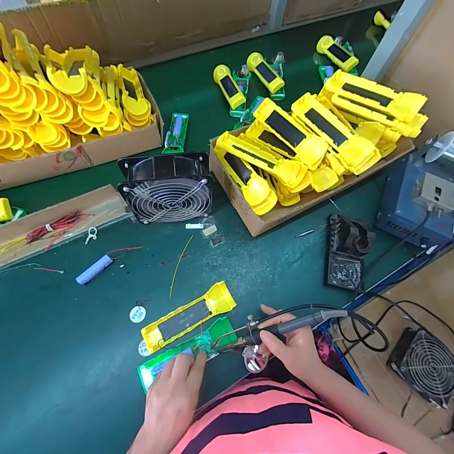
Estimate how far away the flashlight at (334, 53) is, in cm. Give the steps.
Endpoints: (318, 40), (355, 66)
True span ≈ 15.1 cm
Apparent span = √((355 - 318)² + (66 - 40)²) = 45 px
Focal length ≈ 230 px
Distance from the camera = focal length · true span / apparent span = 230 · 15.1 / 45 = 77.2 cm
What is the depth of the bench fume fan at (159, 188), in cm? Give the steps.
Endpoints: (117, 188), (211, 188)
True span ≈ 17.5 cm
Apparent span = 211 - 117 = 94 px
Distance from the camera = focal length · true span / apparent span = 230 · 17.5 / 94 = 42.8 cm
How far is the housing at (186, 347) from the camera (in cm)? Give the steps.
Endpoints: (141, 382), (232, 328)
True span ≈ 17.7 cm
Apparent span = √((232 - 141)² + (382 - 328)²) = 106 px
Distance from the camera = focal length · true span / apparent span = 230 · 17.7 / 106 = 38.4 cm
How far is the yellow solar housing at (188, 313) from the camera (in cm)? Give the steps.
Endpoints: (139, 345), (231, 294)
True span ≈ 18.6 cm
Apparent span = √((231 - 139)² + (345 - 294)²) = 105 px
Distance from the camera = focal length · true span / apparent span = 230 · 18.6 / 105 = 40.7 cm
